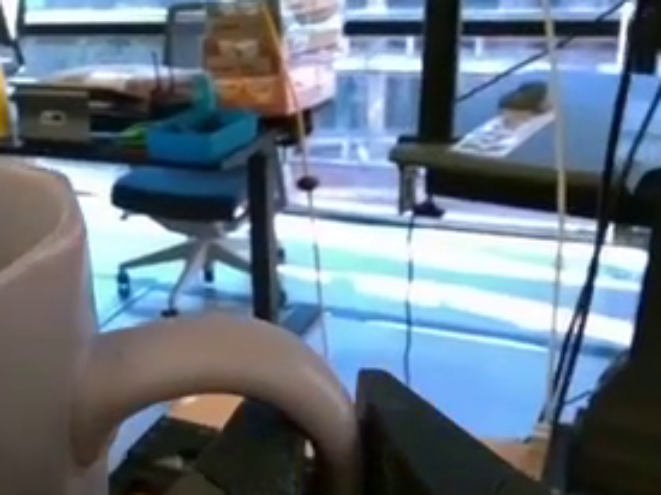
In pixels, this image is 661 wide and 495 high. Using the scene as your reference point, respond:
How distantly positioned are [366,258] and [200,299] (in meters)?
0.73

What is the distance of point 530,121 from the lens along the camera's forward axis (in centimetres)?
111.0

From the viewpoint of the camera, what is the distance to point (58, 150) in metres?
1.95

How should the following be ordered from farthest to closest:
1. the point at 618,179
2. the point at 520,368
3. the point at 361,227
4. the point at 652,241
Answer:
the point at 361,227 → the point at 520,368 → the point at 618,179 → the point at 652,241

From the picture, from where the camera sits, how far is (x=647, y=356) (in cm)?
45.6

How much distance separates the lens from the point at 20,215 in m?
0.12

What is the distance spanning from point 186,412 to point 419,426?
643mm

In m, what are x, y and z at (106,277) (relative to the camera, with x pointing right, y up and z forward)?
(-0.869, -0.116, 2.937)

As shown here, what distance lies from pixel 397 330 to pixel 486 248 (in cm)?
81.5

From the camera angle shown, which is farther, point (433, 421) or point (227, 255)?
point (227, 255)

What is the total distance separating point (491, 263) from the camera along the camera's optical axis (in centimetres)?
312.9

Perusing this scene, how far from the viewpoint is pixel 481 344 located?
2.55 metres

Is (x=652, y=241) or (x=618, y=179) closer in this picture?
(x=652, y=241)

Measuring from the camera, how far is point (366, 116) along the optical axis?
11.163 ft

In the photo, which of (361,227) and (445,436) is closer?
(445,436)

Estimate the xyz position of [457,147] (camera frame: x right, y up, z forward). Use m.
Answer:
(0.160, 0.128, 1.030)

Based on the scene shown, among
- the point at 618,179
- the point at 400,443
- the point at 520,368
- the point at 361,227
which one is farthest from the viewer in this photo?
the point at 361,227

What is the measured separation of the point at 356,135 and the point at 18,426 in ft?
11.15

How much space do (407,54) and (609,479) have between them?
297.5cm

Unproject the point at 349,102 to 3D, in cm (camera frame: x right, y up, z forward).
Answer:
(7.2, 62.6, 340.0)

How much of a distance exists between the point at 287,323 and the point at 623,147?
1.68m

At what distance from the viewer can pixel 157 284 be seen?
2841mm

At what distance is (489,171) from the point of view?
971 millimetres
